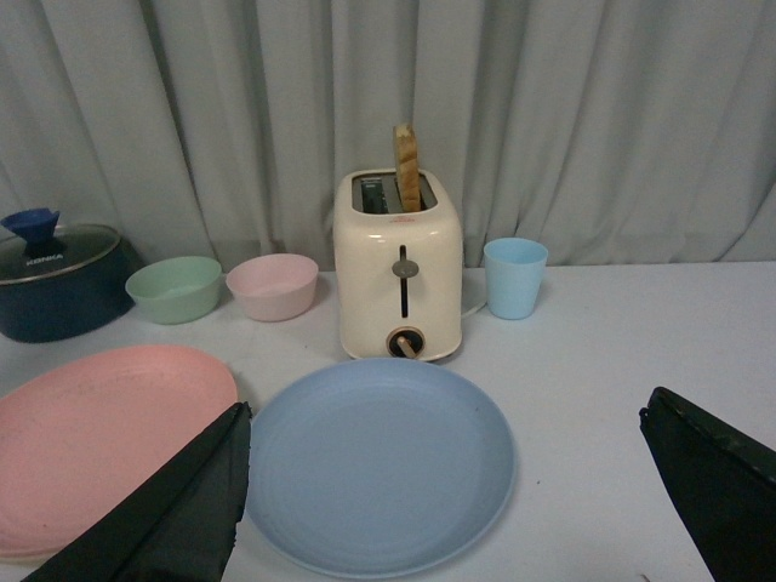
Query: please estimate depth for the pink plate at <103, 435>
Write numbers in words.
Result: forty-four centimetres
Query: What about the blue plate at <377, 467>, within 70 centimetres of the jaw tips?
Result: yes
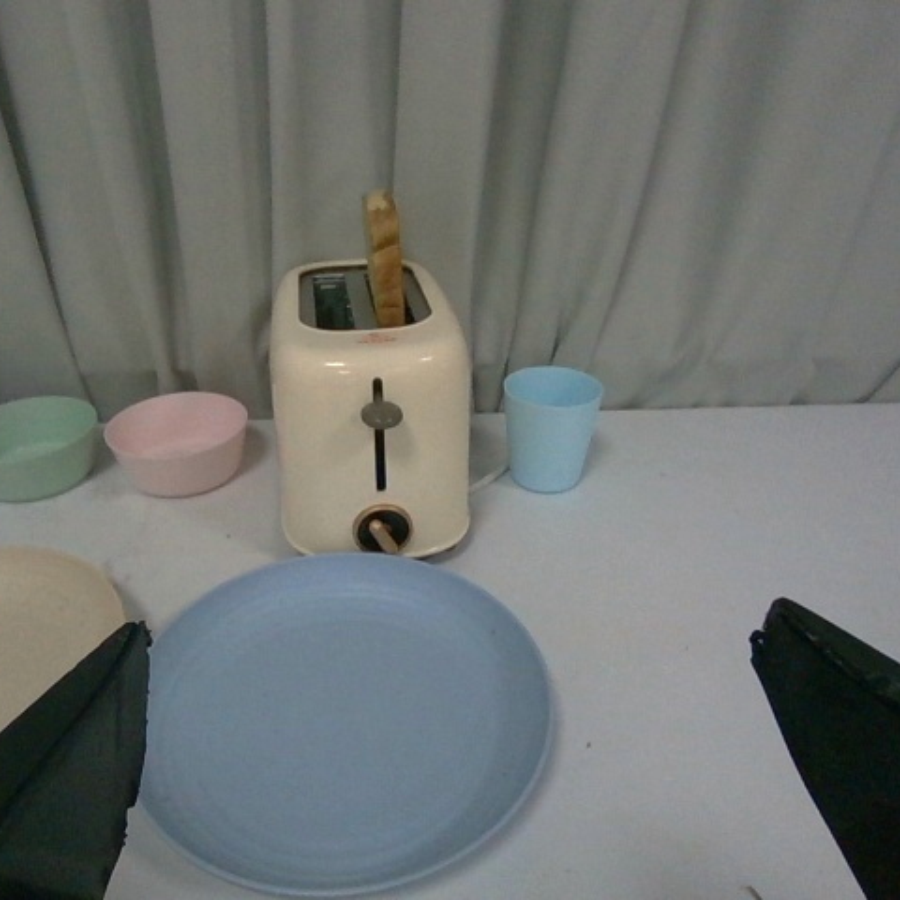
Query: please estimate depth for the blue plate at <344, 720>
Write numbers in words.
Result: forty centimetres
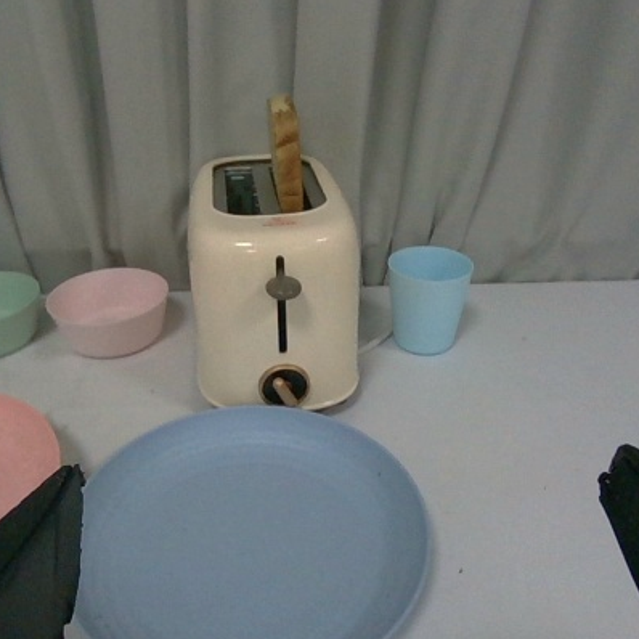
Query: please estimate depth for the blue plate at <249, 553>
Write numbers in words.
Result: forty centimetres
